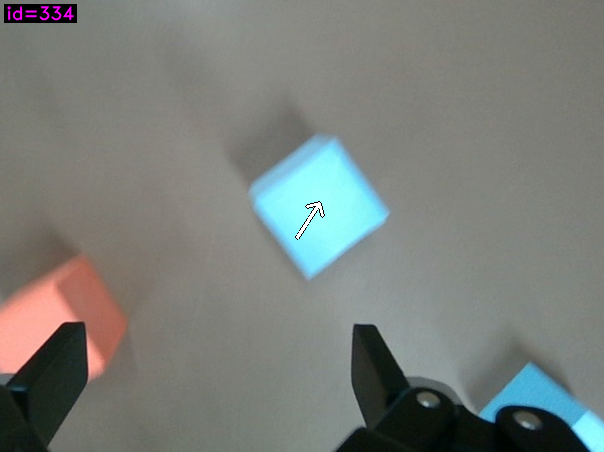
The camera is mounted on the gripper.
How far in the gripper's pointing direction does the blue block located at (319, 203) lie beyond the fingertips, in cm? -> In the pointing direction, the distance still to close between the jaws and the blue block located at (319, 203) is 11.0 cm.
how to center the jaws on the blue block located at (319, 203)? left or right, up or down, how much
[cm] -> For a straight-on approach to the blue block located at (319, 203), shift the end effector 5.3 cm to the right and 3.9 cm up.
